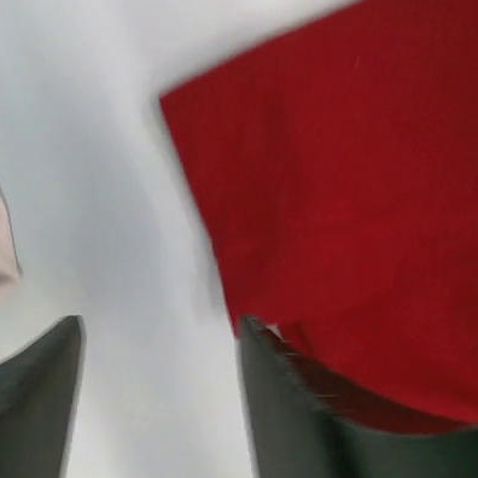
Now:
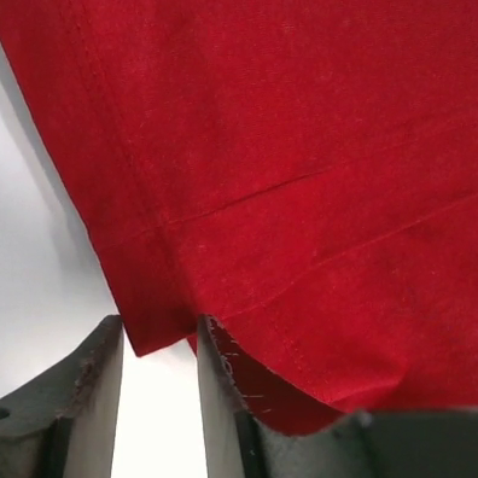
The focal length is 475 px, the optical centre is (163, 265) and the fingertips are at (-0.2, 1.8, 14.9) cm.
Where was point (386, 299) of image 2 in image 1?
[473, 336]
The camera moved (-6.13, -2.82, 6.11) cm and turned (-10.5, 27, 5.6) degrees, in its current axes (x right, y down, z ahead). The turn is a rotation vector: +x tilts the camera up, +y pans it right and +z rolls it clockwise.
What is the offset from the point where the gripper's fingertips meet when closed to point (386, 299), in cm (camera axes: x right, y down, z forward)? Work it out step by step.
Match in image 1: (473, 336)
Lens distortion: small
Corrected for the turn = (473, 336) rotated by (10.5, -27, -5.6) degrees = (214, 227)
Shift in x = 214 - 386 = -172 px
Pixels from centre = 214 - 163 = 51 px
Depth = (focal length · move right - pixels from centre · move ahead) / shift = (475 · (-6.13) - 51 · 6.11) / (-172) = (-2911.75 - 311.61) / (-172) = -3223.36 / (-172) = 18.7 cm
Right of the camera = (x - centre x) · depth / focal length = (386 - 163) · 18.7 / 475 = 8.8 cm
Down from the camera = (y - centre y) · depth / focal length = (299 - 265) · 18.7 / 475 = 1.3 cm
Offset = (right, down, depth) - fingertips = (8.8, 1.3, 18.7) - (-0.2, 1.8, 14.9) = (9.0, -0.5, 3.8) cm
Between the fingers? no
